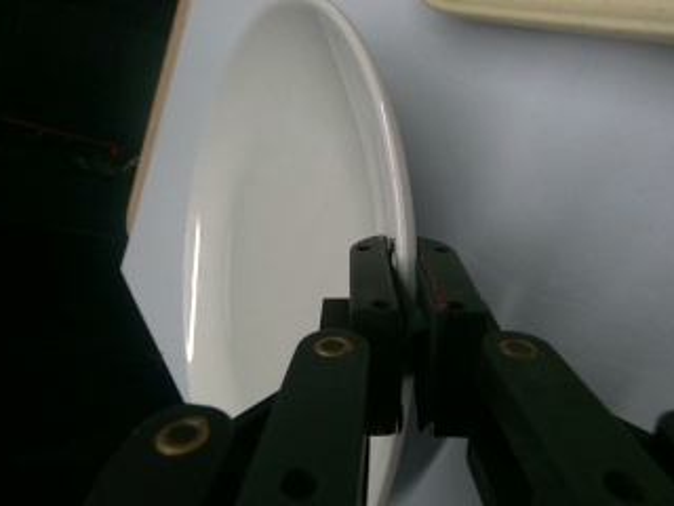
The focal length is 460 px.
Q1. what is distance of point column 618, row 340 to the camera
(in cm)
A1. 10.1

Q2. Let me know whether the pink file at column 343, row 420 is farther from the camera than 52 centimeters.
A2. can't see any pink file

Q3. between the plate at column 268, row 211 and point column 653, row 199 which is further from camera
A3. plate at column 268, row 211

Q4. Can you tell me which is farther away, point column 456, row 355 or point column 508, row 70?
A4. point column 508, row 70

